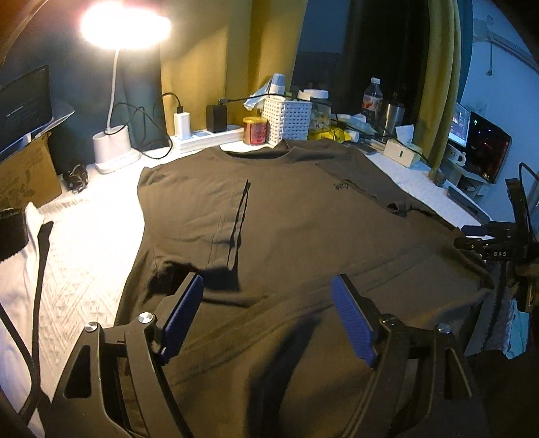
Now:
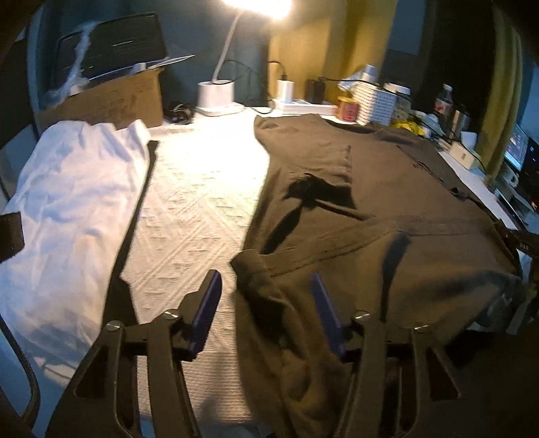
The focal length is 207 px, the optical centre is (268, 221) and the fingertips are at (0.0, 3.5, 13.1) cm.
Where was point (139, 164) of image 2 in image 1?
[32, 261]
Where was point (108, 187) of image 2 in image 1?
[11, 295]
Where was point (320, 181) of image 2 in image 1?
[186, 267]
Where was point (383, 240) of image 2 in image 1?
[270, 338]
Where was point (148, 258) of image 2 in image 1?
[52, 372]
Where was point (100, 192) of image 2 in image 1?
[7, 301]
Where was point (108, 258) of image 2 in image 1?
out of view
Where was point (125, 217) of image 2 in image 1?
[28, 330]
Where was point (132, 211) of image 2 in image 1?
[31, 321]
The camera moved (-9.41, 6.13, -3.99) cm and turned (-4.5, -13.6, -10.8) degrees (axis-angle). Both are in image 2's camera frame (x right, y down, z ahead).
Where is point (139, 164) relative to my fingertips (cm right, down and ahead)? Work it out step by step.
Match in image 1: (32, 261)
Lens distortion: too large to triangulate
Depth ≈ 22.9 cm
Right of the camera ≈ -17.0 cm
Down from the camera ≈ -7.6 cm
Offset = (right, down, depth) - fingertips = (-17.0, -7.6, 22.9) - (0.0, 3.5, 13.1) = (-17.0, -11.1, 9.8) cm
Would closing now pinch that exact spot? no
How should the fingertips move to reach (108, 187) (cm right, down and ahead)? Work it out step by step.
Match in image 1: (11, 295)
Lens distortion: too large to triangulate
Depth ≈ 18.6 cm
Right of the camera ≈ -18.6 cm
Down from the camera ≈ -4.0 cm
Offset = (right, down, depth) - fingertips = (-18.6, -4.0, 18.6) - (0.0, 3.5, 13.1) = (-18.6, -7.5, 5.5) cm
Would closing now pinch that exact spot? no
